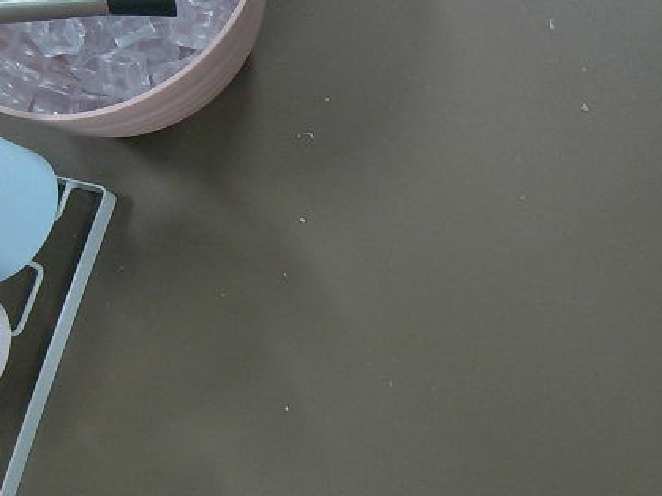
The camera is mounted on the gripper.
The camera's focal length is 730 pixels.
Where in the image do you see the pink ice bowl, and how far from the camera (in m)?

(146, 67), 0.434 metres

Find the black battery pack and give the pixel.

I'd need a view that shows the black battery pack, and this one doesn't.

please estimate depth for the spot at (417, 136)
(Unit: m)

About 0.445 metres from the camera.

